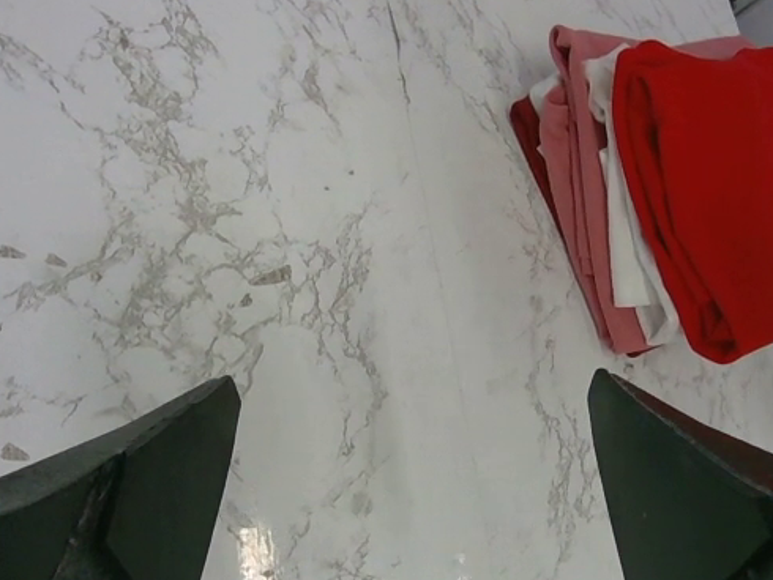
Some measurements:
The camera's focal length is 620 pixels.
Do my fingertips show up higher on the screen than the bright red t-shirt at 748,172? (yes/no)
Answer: No.
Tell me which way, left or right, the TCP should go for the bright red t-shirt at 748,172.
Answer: Right.
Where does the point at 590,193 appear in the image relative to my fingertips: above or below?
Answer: Above.
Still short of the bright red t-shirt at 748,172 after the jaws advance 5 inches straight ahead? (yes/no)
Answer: Yes.
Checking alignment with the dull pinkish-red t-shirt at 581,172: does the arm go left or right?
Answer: Right.
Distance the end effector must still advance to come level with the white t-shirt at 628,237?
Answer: 9.4 inches.
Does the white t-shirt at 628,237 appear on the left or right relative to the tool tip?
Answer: Right.
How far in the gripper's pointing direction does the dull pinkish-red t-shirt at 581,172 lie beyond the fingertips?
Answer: 11.3 inches.
